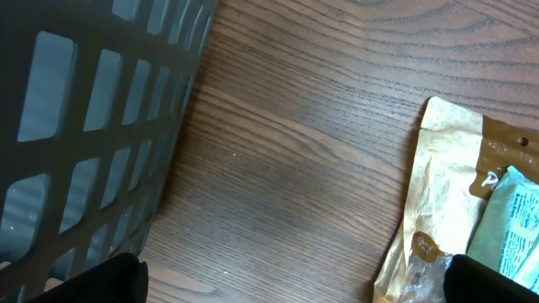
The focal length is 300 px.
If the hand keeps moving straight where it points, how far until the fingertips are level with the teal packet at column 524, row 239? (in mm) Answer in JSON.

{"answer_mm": 82}

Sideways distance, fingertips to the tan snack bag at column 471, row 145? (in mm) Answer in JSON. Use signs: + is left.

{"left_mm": -135}

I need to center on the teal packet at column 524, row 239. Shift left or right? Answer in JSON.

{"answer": "right"}

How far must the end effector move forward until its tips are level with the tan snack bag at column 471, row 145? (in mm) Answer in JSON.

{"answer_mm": 129}

